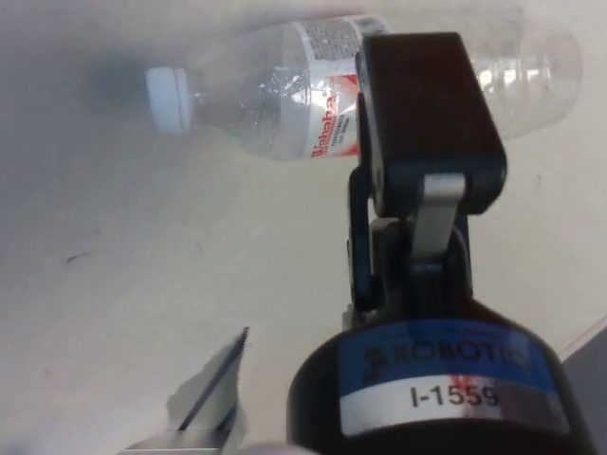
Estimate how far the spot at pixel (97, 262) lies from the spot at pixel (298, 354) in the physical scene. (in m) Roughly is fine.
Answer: 0.21 m.
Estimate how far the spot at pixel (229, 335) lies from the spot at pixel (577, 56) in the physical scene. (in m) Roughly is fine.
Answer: 0.33 m.
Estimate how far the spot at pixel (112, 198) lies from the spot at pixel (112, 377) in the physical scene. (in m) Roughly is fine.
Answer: 0.19 m.
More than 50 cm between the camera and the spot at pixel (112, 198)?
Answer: No.
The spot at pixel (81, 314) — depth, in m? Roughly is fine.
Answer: 0.42 m.
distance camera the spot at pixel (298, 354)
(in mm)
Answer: 529 mm.
